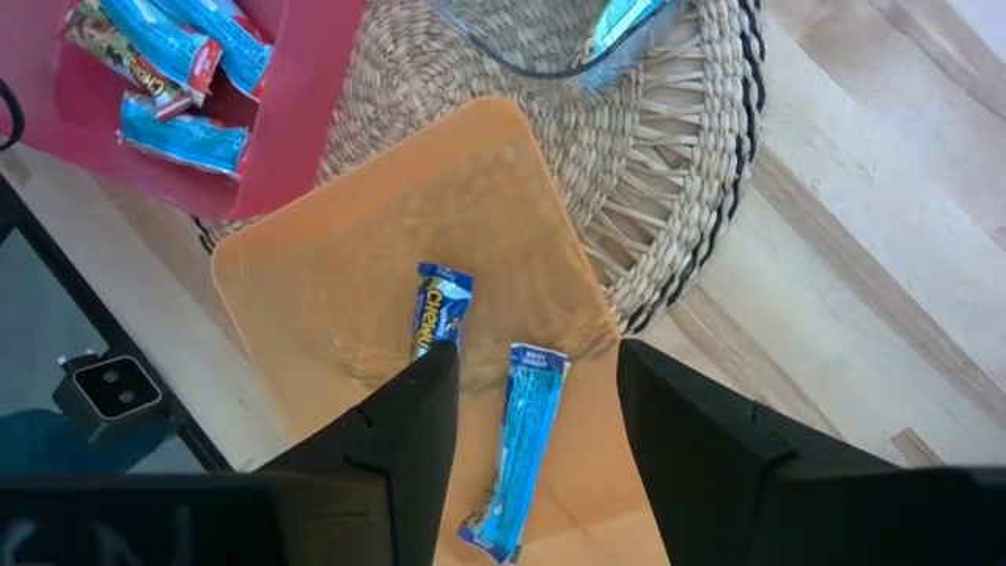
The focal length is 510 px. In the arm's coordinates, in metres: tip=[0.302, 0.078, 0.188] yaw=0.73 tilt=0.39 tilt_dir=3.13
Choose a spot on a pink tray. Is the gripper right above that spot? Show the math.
Pink tray: at (68, 88)
Spot straight below the gripper: (615, 280)
Gap right in the image ≈ -0.388 m
Gap up in the image ≈ 0.130 m
Image right, in the arm's axes = (cos(yaw), sin(yaw)) = (cos(0.73), sin(0.73)) = (0.745, 0.667)
Image up, in the arm's axes = (-sin(yaw), cos(yaw)) = (-0.667, 0.745)
Move = gap right * image right + gap up * image up = -0.388 * (0.745, 0.667) + 0.130 * (-0.667, 0.745) = (-0.376, -0.162) m
Target = tip + move = (0.302, 0.078) + (-0.376, -0.162) = (-0.074, -0.084) m
Length of the move = sqrt((-0.376)^2 + (-0.162)^2) = 0.409 m
Lined up (within 0.02 m)? 0.409 >= 0.02, so no
